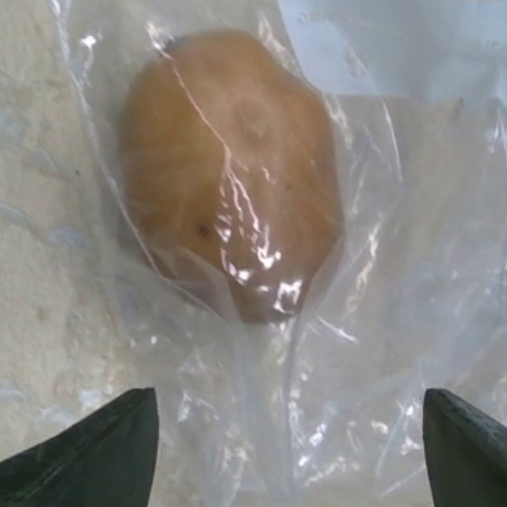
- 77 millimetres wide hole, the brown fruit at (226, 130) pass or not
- Yes.
